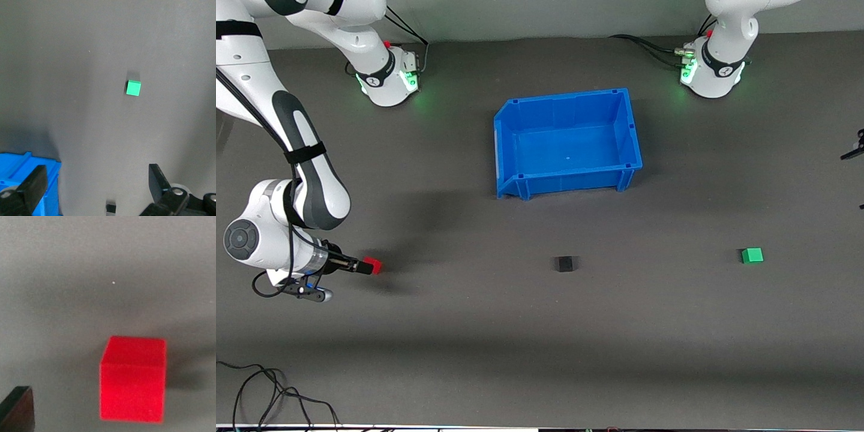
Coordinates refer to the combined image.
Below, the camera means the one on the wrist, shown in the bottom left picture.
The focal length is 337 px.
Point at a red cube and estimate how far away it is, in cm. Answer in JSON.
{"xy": [133, 379], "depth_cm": 17.3}
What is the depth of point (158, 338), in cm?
20.5
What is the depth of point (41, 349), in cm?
21.0
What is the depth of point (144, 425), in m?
0.220
